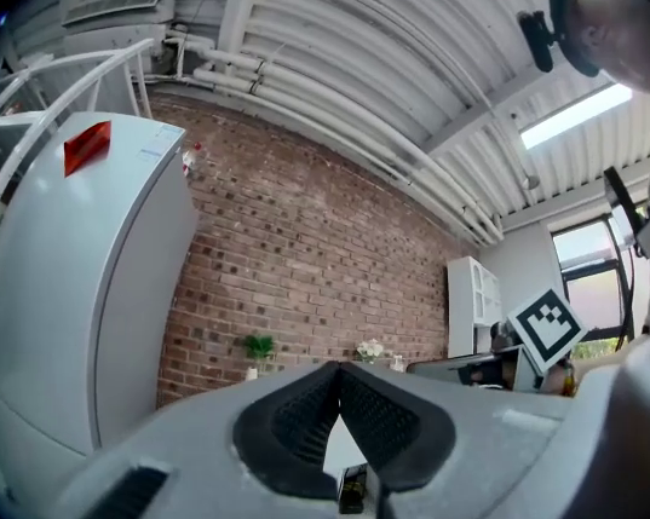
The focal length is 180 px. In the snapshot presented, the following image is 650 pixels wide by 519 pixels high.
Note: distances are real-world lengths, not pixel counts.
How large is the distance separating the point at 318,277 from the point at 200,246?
0.701 metres

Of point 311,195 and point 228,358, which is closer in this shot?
point 228,358

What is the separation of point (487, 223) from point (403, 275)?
5.283 ft

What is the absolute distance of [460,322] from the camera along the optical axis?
1409 millimetres

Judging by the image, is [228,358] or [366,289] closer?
[228,358]

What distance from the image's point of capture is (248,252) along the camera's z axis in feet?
3.248

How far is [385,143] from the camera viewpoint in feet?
4.939

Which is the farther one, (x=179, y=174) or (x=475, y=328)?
(x=475, y=328)

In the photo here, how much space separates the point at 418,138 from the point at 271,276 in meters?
1.936

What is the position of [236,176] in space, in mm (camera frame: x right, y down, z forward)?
(-570, -539, 1075)

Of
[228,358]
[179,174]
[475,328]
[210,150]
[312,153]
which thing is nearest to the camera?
[179,174]

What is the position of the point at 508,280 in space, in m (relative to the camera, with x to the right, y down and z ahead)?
(2.670, 0.261, 1.907)

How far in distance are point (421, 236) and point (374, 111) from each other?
1.324m

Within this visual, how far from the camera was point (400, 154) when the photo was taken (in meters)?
1.530

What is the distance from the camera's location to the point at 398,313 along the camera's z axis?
52.80 inches

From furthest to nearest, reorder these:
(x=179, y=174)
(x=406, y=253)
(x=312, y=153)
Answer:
(x=406, y=253) > (x=312, y=153) > (x=179, y=174)

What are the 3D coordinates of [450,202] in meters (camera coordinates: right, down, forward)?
(1.401, -0.664, 1.747)

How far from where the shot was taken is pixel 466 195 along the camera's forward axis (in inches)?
63.49

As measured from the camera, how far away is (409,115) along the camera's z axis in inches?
54.14

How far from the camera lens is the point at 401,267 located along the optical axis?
58.47 inches

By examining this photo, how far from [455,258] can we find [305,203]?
200.5cm

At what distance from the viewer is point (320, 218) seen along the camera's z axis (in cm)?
125.7

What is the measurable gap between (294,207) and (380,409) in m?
1.227
